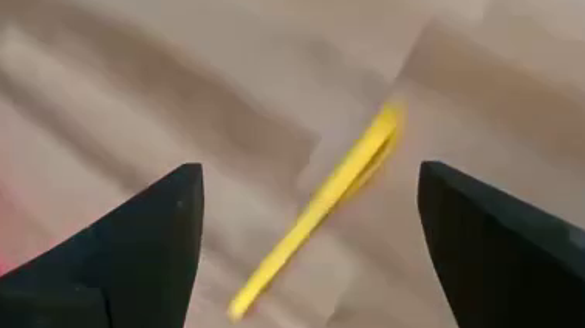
Given the wrist camera frame, should the end effector be moved up or down to point directly at the yellow pencil?
Answer:
Down
how much to nudge the hand left or right for the yellow pencil
Answer:
2.1 centimeters right
